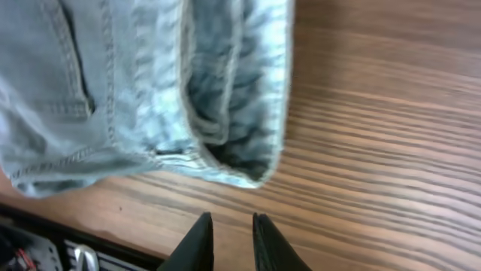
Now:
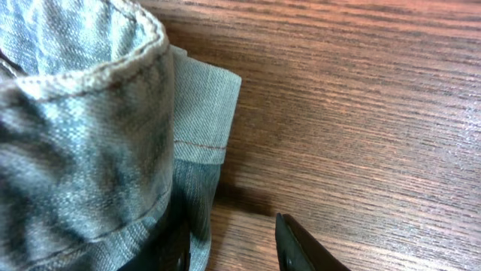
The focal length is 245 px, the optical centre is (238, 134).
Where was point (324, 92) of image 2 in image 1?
out of view
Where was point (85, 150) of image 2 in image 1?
out of view
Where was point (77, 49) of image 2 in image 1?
out of view
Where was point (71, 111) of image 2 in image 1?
out of view
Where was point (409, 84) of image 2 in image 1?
out of view
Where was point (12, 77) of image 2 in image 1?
out of view
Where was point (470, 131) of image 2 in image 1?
out of view
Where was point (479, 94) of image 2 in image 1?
out of view
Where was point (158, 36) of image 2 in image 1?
out of view
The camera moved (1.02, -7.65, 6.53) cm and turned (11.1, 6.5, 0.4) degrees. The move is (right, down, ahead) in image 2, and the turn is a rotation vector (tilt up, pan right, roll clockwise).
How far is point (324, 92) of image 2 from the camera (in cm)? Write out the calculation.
Same point in image 1: out of view, so can't triangulate
Estimated depth ≈ 9.3 cm
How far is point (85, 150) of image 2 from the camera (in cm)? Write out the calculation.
Same point in image 1: out of view, so can't triangulate
Estimated depth ≈ 6.8 cm
